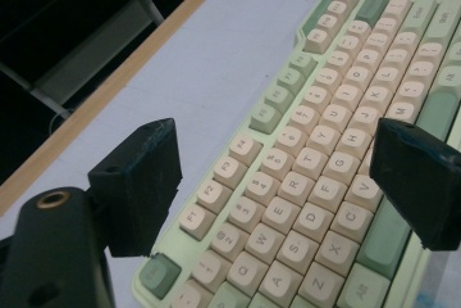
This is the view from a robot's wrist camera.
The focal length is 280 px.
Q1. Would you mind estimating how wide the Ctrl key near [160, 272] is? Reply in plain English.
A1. 19 millimetres, roughly.

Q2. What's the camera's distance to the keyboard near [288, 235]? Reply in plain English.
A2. 152 millimetres or so.

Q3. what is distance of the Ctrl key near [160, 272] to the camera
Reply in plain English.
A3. Close to 158 millimetres.

